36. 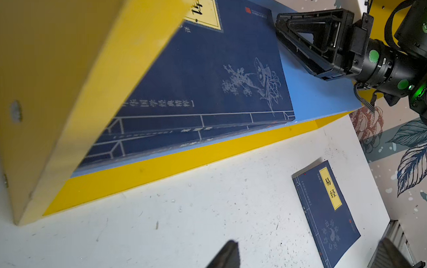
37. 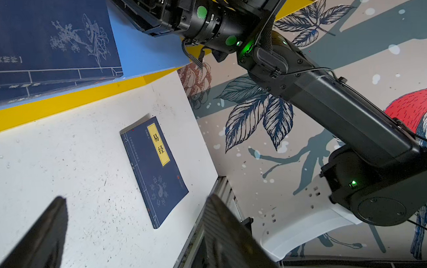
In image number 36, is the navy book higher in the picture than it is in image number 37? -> no
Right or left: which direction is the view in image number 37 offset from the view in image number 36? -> right
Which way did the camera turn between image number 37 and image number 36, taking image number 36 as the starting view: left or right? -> right
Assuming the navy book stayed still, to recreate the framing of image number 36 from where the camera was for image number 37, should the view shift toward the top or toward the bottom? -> toward the top
